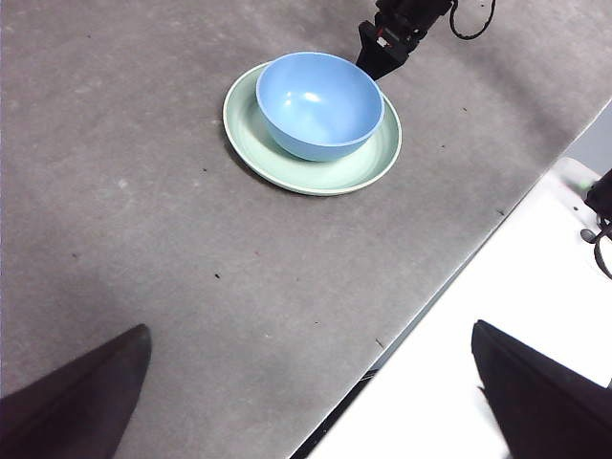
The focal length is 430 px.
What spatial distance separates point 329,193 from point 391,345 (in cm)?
16.0

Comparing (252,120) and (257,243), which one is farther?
(252,120)

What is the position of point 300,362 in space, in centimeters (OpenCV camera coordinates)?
(-1.1, 11.2, 36.7)

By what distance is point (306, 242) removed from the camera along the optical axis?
0.426 m

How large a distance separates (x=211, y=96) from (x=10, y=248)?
0.851ft

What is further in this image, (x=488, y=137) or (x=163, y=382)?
(x=488, y=137)

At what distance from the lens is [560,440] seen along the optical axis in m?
0.084

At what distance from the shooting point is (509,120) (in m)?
0.575

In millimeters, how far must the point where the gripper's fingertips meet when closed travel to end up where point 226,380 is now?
255

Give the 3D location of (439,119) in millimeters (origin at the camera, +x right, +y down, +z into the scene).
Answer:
(161, -141, 554)

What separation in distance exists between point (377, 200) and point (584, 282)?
0.233 m

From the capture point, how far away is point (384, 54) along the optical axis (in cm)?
49.6

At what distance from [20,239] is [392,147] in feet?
1.239

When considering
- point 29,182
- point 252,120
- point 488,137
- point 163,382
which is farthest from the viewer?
point 488,137

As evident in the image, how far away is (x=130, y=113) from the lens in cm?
47.3

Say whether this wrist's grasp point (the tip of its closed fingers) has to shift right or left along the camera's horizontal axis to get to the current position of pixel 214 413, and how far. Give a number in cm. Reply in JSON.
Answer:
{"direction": "left", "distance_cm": 7.7}

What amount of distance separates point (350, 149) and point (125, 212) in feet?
0.750

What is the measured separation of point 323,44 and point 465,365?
0.442 meters

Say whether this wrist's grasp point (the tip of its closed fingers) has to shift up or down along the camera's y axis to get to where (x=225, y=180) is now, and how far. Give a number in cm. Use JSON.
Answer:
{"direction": "up", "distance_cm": 8.1}

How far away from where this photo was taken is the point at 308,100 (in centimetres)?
51.4

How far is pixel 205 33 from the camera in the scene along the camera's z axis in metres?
0.561

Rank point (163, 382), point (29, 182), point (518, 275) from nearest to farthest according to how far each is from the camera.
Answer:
point (163, 382), point (29, 182), point (518, 275)

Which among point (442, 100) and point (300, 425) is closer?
point (300, 425)

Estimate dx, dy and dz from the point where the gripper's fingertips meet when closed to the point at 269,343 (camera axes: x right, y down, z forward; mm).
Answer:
(-39, 68, 247)

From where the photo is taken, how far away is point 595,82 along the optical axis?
25.67 inches

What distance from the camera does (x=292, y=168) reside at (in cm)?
46.4

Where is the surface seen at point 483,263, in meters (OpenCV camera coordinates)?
(0.176, 0.035, 0.451)
